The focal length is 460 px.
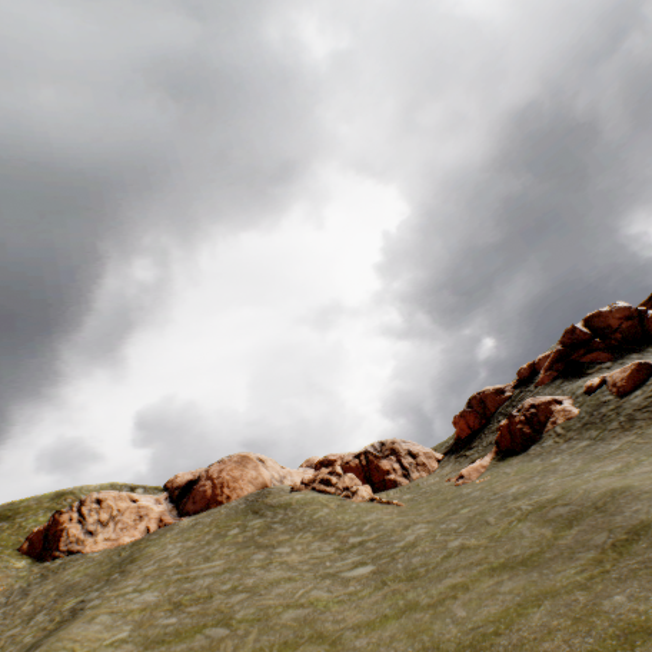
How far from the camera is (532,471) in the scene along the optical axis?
24.4 m

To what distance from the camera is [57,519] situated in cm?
4587

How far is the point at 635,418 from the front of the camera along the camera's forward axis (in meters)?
23.0

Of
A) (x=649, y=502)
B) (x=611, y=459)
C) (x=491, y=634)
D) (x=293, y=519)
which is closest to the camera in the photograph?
(x=491, y=634)

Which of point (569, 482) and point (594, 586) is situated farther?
point (569, 482)

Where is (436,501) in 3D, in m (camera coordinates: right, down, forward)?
(6.95, 11.06, 27.41)

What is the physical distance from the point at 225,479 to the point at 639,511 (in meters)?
39.1

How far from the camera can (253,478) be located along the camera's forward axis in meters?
46.2

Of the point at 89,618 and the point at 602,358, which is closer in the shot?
the point at 89,618

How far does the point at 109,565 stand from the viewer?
31545mm

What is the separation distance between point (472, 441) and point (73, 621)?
33721 millimetres

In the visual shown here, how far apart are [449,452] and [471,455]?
646cm

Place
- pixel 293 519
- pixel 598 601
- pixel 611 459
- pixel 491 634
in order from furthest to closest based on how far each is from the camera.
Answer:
pixel 293 519 → pixel 611 459 → pixel 491 634 → pixel 598 601

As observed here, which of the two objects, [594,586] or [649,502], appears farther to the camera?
[649,502]

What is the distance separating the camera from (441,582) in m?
14.1

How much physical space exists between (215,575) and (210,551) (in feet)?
16.5

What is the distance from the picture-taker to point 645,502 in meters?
12.3

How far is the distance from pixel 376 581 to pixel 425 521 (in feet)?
22.7

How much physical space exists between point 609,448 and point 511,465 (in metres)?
7.44

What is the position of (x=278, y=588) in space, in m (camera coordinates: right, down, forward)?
(-1.90, 10.76, 18.01)

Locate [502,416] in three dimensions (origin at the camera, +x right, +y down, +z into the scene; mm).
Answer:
(16274, 8569, 40593)

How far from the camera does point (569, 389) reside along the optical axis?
107 feet

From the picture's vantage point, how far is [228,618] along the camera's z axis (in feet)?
52.4
